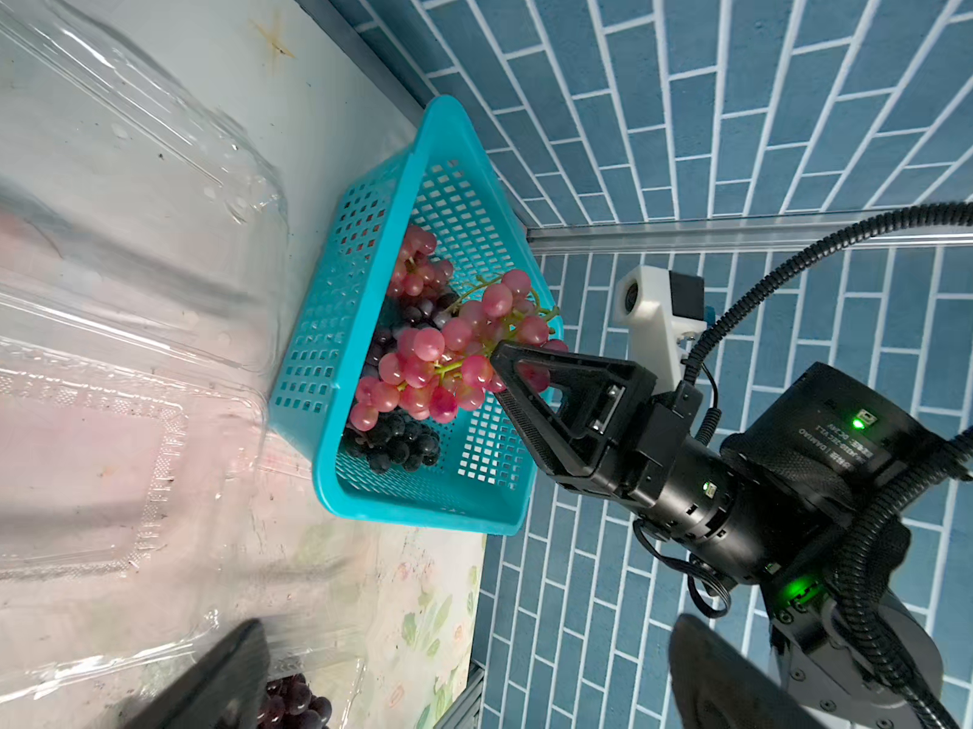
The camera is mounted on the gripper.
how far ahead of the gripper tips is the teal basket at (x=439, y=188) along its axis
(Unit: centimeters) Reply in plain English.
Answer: The remaining forward travel before the fingers are even with the teal basket at (x=439, y=188) is 30.4 centimeters.
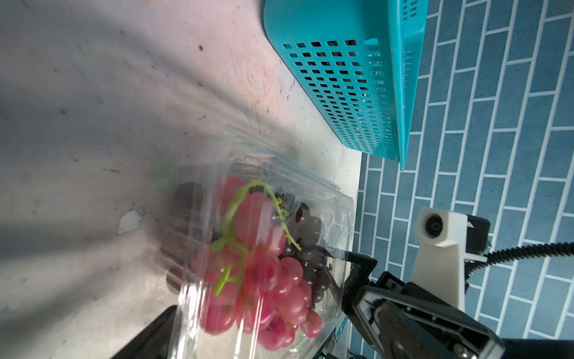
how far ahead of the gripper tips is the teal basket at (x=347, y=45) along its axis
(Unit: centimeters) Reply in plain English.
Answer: The remaining forward travel before the fingers are even with the teal basket at (x=347, y=45) is 10.6 centimeters.
